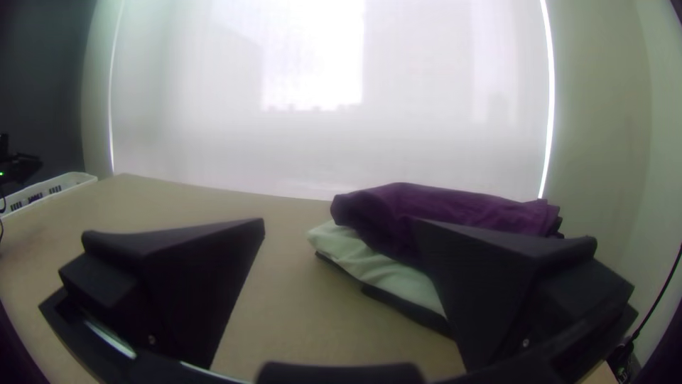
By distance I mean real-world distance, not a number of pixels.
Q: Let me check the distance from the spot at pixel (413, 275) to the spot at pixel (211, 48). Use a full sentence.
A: From the spot at pixel (413, 275) to the spot at pixel (211, 48) it is 836 millimeters.
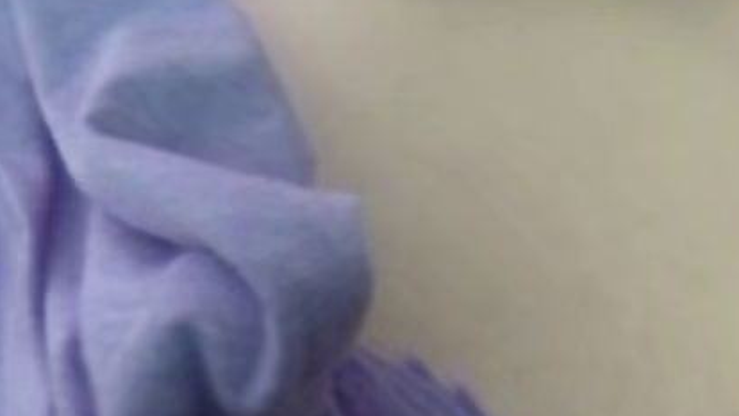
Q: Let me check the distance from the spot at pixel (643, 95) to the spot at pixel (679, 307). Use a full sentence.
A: From the spot at pixel (643, 95) to the spot at pixel (679, 307) it is 108 millimeters.
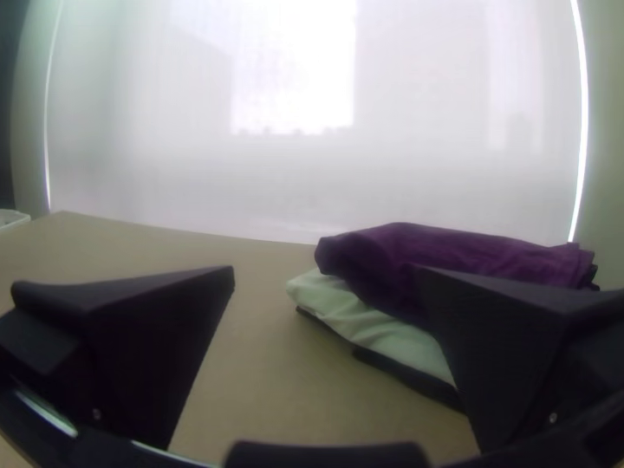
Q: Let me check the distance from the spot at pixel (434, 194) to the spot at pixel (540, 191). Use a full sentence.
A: From the spot at pixel (434, 194) to the spot at pixel (540, 191) it is 291 millimeters.
